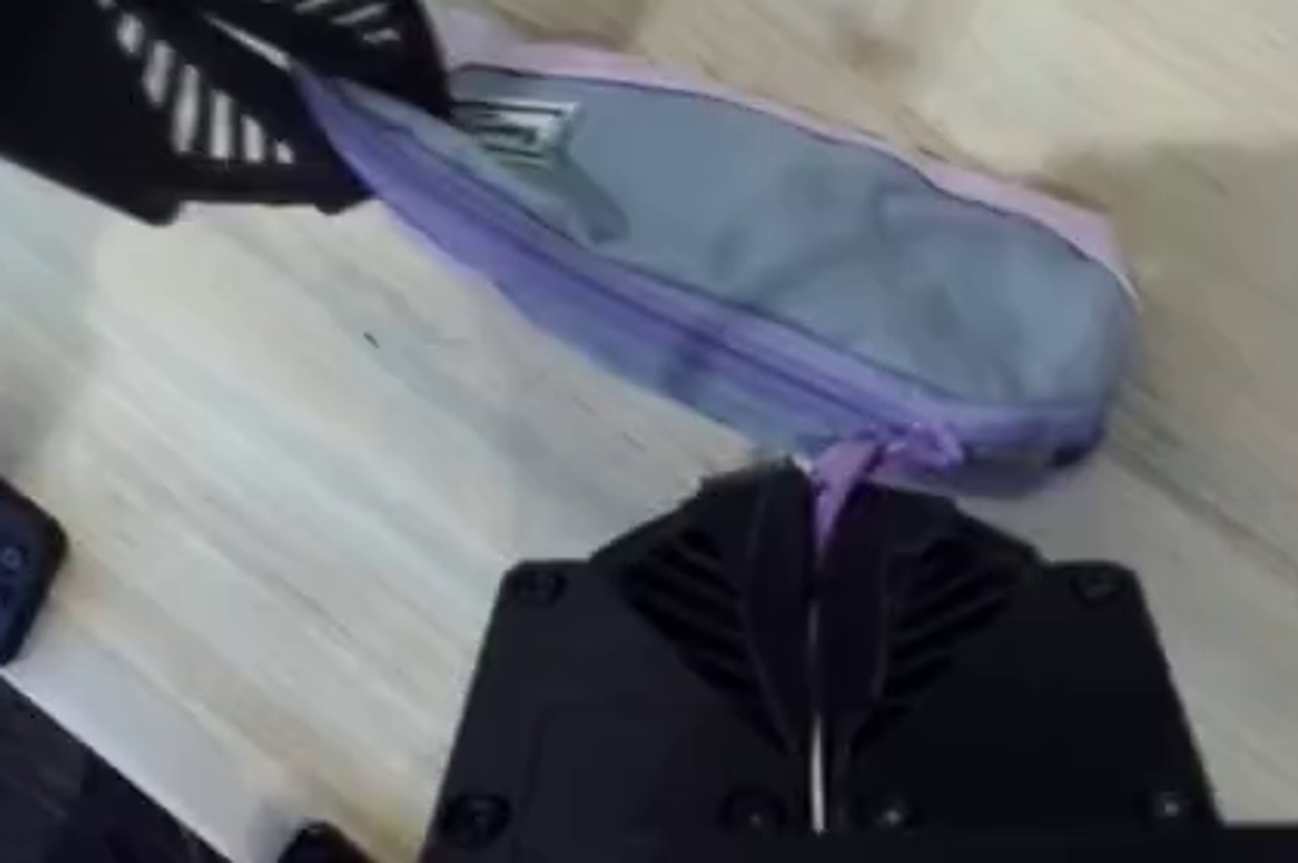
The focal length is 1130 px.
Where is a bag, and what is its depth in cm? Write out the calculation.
Location: (867, 300)
Edges: (325, 132), (1112, 394)
Apparent span = sqrt((1112 - 325)^2 + (394 - 132)^2) = 829 px
Physical span: about 18.9 cm
Depth = focal length * physical span / apparent span = 1130 * 18.9 / 829 = 25.8 cm
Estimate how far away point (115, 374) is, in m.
0.39
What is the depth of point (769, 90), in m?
0.32
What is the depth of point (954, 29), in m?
0.30
